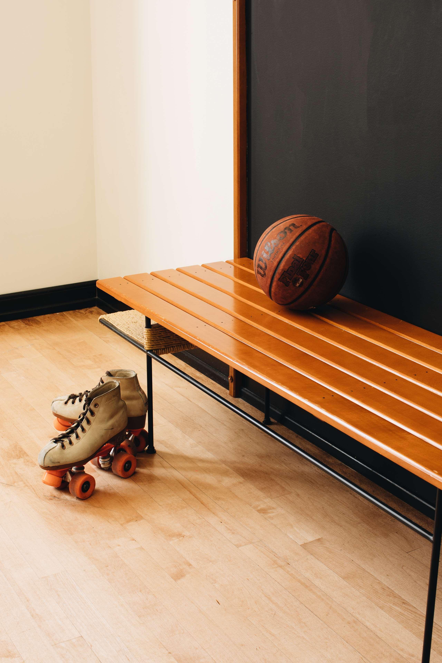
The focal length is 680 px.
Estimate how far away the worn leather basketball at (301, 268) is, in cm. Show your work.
Opposite edges: (301, 214), (301, 310)
Real size ≈ 25.4 cm
Size in the image = 310 - 214 = 96 px
Distance from the camera = focal length × real size / size in the image = 680 × 25.4 / 96 = 179.9 cm
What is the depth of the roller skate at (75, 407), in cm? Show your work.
Opposite edges: (51, 407), (148, 407)
Real size ≈ 32.2 cm
Size in the image = 148 - 51 = 97 px
Distance from the camera = focal length × real size / size in the image = 680 × 32.2 / 97 = 225.7 cm
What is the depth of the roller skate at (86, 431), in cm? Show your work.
Opposite edges: (86, 391), (85, 499)
Real size ≈ 32.1 cm
Size in the image = √((86 - 85)² + (499 - 391)²) = 108 px
Distance from the camera = focal length × real size / size in the image = 680 × 32.1 / 108 = 202.1 cm
